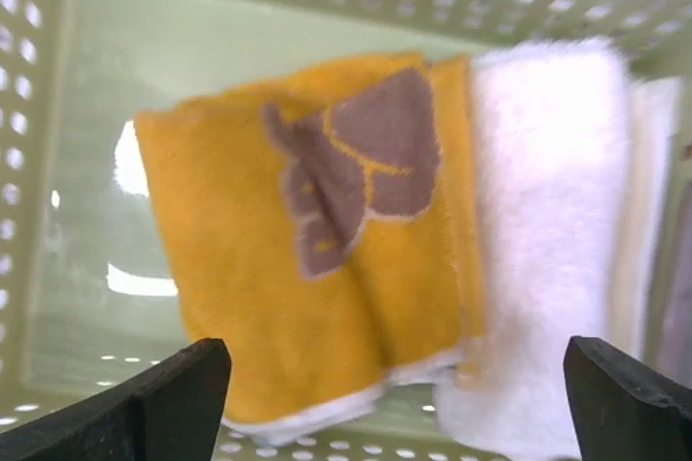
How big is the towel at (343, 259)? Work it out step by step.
True size ≈ 14.3 cm
Edges: (293, 74), (380, 394)
Apparent size = sqrt((380 - 293)^2 + (394 - 74)^2) = 332 px
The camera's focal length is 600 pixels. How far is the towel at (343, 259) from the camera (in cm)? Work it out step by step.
Depth = focal length * true size / apparent size = 600 * 14.3 / 332 = 25.8 cm
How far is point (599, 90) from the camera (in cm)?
23.1
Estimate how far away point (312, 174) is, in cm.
25.4
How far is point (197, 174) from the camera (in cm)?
22.1
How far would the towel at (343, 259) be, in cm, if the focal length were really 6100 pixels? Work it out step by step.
Depth = focal length * true size / apparent size = 6100 * 14.3 / 332 = 262.7 cm
